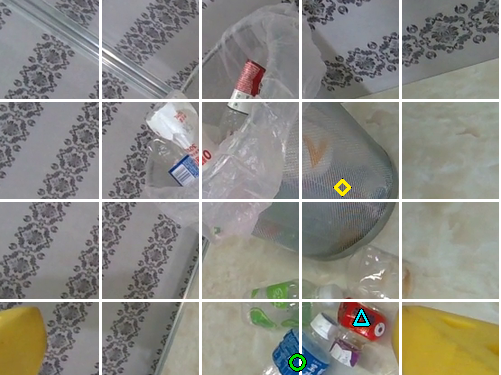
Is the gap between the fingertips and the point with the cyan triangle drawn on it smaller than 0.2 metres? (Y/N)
N

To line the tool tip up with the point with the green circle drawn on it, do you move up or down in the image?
down

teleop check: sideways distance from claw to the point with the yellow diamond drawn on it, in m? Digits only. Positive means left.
-0.157

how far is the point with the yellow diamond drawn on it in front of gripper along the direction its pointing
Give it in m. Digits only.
0.330

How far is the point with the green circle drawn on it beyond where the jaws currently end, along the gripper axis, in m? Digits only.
0.234

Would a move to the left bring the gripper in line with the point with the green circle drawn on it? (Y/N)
N

